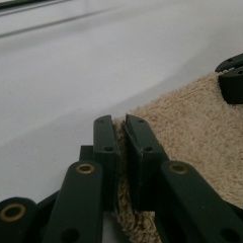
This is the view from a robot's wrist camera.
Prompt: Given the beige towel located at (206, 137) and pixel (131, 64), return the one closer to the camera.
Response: the beige towel located at (206, 137)

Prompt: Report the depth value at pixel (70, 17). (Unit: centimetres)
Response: 17.3 centimetres

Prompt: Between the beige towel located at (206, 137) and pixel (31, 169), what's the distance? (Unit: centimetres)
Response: 10.2 centimetres

